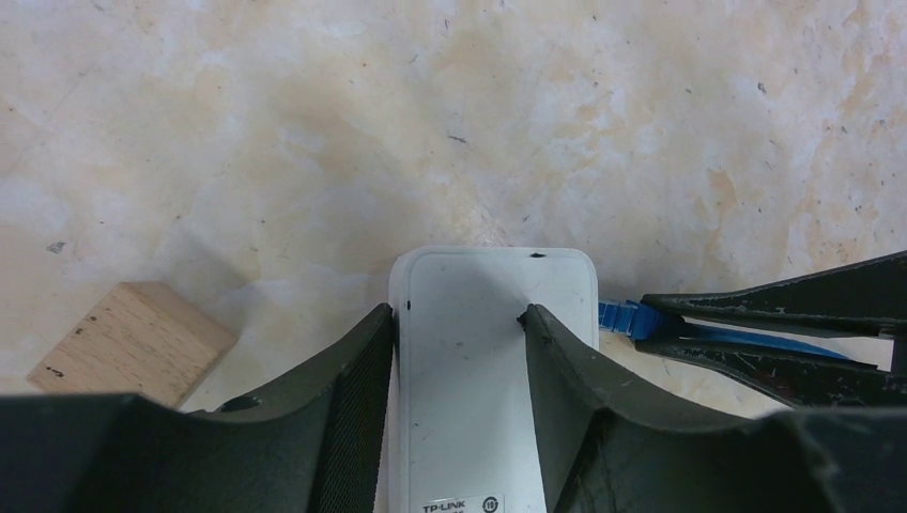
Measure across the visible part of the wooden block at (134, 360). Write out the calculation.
Real size ≈ 3.0 cm
Opposite edges: (86, 317), (181, 402)
Size in pixels = √((181 - 86)² + (402 - 317)²) = 127 px
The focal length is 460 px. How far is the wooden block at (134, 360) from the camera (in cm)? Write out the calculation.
Depth = focal length · real size / size in pixels = 460 · 3.0 / 127 = 10.9 cm
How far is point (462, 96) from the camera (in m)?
0.173
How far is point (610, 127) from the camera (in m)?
0.192
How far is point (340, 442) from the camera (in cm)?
7.9
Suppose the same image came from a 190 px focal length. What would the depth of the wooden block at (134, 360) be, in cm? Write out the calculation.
Depth = focal length · real size / size in pixels = 190 · 3.0 / 127 = 4.5 cm
